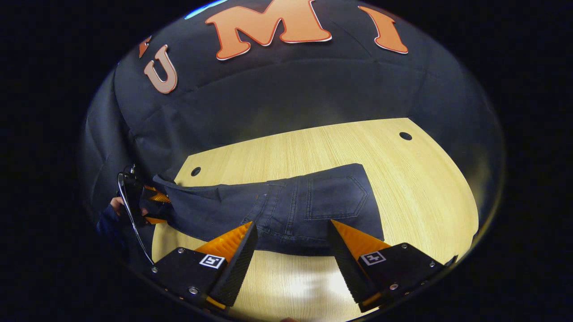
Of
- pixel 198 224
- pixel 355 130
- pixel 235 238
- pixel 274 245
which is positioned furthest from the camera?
pixel 355 130

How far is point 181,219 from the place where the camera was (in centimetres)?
30.9

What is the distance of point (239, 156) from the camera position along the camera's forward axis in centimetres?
52.4

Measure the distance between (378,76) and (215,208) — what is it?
0.692 m

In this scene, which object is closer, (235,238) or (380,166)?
(235,238)

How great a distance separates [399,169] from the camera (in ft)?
1.019

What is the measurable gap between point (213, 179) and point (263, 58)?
1.598ft

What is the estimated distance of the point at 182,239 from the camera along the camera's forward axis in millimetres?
269

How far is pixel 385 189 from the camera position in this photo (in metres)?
0.284

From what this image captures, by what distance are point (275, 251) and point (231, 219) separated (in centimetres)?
12.9

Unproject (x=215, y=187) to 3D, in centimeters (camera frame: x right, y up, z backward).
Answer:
(-20.8, -7.5, -37.1)

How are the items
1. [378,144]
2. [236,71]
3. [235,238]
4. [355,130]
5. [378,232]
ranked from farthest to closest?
[355,130]
[378,144]
[236,71]
[378,232]
[235,238]

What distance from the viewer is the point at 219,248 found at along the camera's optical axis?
0.282ft

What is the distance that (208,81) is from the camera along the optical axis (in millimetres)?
361

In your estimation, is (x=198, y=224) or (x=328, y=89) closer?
(x=198, y=224)

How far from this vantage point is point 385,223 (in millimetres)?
226

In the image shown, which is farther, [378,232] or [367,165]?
[367,165]

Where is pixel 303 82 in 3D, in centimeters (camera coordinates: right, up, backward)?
(5.1, 29.2, -38.2)

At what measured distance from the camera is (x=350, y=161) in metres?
0.379

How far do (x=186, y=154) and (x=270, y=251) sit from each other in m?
0.739

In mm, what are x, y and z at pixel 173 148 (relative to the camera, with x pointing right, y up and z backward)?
(-645, 103, -624)

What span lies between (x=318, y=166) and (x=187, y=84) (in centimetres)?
57.4

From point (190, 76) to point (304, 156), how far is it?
0.530 metres
